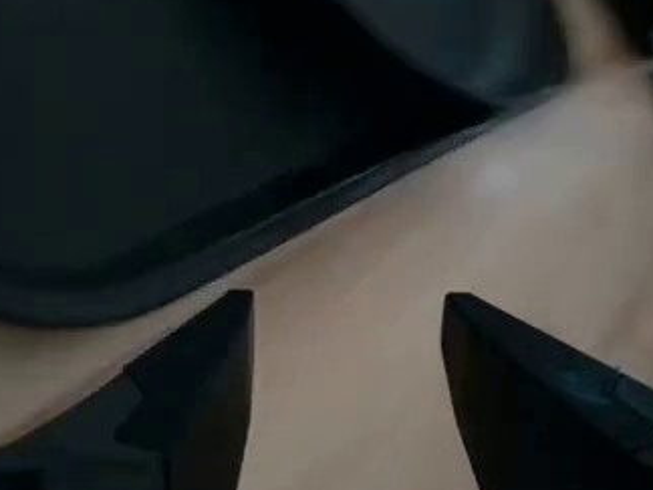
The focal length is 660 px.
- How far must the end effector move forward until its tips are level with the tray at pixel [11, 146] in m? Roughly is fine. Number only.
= 0.08
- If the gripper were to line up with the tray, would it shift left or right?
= left
